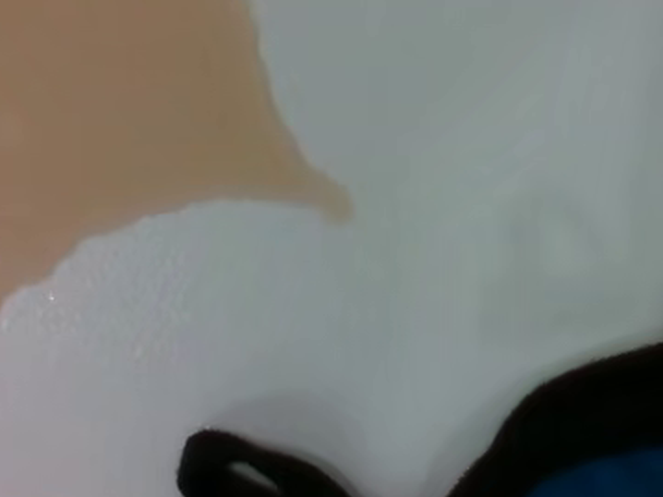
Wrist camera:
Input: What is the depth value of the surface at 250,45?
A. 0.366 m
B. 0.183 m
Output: B.
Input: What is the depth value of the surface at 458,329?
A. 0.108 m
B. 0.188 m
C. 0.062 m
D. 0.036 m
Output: B.
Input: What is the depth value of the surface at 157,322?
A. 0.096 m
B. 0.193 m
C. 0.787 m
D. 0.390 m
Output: B.
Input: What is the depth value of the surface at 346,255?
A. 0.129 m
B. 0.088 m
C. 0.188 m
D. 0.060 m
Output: C.
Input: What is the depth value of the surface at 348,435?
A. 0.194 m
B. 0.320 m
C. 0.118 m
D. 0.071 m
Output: A.
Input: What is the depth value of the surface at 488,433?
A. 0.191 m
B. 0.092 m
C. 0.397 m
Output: A.
